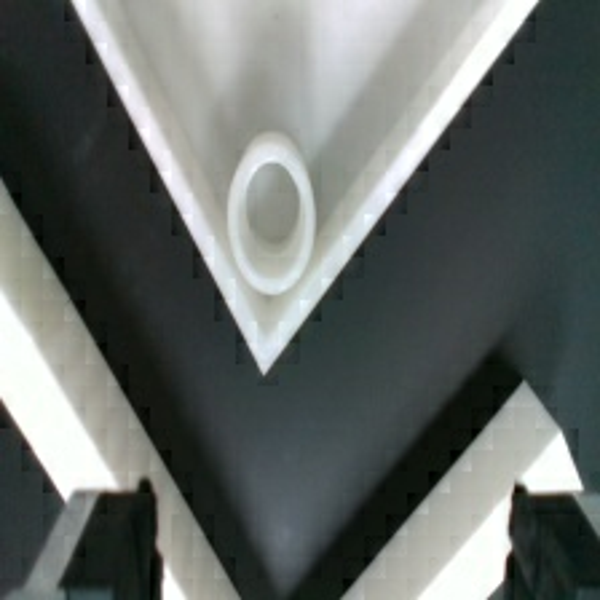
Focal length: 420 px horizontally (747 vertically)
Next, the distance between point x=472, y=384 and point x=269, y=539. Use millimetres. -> 107
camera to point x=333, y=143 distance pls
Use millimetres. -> 177
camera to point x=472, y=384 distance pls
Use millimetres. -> 200
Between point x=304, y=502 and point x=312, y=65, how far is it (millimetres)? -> 114
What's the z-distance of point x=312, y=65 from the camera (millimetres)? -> 172
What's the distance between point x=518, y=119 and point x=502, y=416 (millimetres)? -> 74
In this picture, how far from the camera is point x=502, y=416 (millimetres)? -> 194
